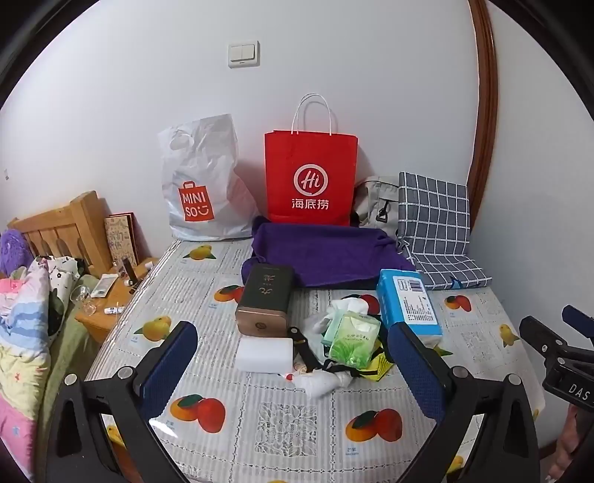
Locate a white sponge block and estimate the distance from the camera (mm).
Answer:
(266, 355), 297 mm

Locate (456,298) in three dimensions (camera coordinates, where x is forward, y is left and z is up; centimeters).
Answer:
(42.9, -38.2, -9.4)

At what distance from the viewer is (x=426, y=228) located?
0.531 m

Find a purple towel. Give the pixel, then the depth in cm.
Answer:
(323, 256), 54.8 cm

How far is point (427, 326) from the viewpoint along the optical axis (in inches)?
12.15

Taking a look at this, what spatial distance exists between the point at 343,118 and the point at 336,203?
0.855 ft

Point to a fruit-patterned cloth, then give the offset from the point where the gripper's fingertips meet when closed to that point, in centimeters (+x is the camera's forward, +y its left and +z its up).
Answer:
[282, 416], offset (12.2, 1.4, -17.8)

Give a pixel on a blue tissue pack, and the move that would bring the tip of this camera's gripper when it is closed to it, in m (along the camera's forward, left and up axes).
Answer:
(408, 301), offset (0.223, -0.199, -0.040)

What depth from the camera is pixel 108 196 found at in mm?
676

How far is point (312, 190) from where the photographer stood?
0.565m

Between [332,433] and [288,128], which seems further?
[288,128]

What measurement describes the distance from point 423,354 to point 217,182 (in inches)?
19.79

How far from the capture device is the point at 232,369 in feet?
1.006

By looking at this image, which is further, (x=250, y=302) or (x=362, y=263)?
(x=362, y=263)

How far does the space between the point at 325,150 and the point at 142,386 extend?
0.558m

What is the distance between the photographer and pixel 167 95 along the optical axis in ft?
1.615

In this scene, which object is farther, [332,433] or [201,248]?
[201,248]

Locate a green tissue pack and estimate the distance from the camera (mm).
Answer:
(355, 340), 292 mm

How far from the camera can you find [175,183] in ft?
1.580

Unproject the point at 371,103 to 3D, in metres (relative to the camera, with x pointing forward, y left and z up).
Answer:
(0.522, -0.228, 0.450)

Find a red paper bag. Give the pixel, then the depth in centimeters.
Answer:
(310,178), 54.8 centimeters

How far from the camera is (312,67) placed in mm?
469

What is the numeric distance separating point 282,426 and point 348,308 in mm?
199
